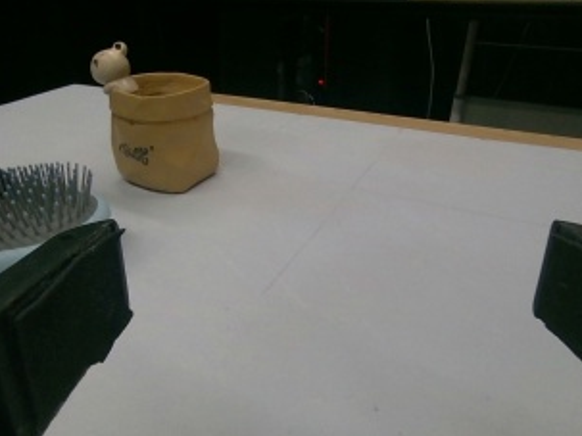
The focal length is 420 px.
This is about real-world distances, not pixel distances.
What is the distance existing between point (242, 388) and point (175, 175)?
0.622 feet

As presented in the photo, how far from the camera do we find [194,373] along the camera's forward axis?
0.609ft

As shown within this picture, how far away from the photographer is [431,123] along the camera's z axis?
472 millimetres

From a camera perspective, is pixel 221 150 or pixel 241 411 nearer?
pixel 241 411

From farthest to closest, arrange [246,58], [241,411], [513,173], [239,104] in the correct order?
[246,58] > [239,104] > [513,173] > [241,411]

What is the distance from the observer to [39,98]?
58.5 cm

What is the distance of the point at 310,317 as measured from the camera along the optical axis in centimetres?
21.3

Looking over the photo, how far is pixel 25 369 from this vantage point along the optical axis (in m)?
0.059

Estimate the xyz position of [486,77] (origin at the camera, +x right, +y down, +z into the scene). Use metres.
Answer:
(0.768, -0.550, 1.626)

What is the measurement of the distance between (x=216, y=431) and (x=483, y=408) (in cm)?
10.8

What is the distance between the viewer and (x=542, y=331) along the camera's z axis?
20.2cm

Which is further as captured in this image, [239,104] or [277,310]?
[239,104]

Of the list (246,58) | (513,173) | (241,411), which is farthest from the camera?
(246,58)

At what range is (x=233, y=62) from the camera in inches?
59.87

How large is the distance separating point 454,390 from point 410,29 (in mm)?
1646

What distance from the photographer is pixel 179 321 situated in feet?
0.700

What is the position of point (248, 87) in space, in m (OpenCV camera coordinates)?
(-0.163, -0.506, 1.622)

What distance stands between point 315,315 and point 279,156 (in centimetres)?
20.9

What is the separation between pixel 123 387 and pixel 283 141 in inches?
11.60

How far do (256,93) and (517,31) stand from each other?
0.999 m

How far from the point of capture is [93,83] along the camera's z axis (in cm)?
144.0

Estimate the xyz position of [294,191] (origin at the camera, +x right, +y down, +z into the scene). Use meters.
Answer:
(0.003, -0.021, 0.332)

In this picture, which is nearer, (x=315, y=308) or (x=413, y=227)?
(x=315, y=308)
